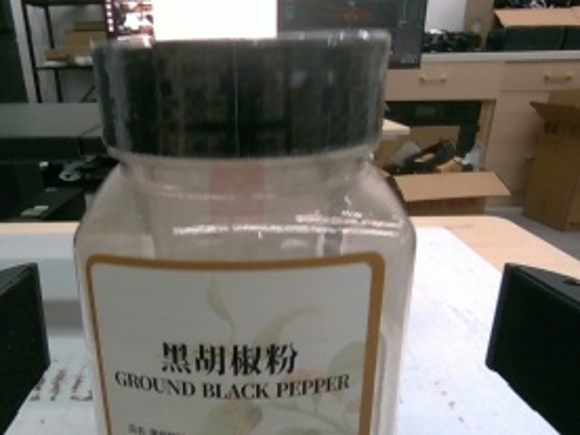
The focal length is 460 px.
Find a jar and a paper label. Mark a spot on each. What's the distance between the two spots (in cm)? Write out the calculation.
Jar: at (244, 240), depth ≈ 8.2 cm
Paper label: at (236, 341), depth ≈ 8.5 cm
Difference in the image plane ≈ 1.9 cm
Depth difference = 8.5 - 8.2 = 0.3 cm
Total distance = √(difference in the image plane² + depth difference²) = √(1.9² + 0.3²) = 1.9 cm
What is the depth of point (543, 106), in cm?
219.7
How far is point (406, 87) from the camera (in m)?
2.398
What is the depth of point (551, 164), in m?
2.281
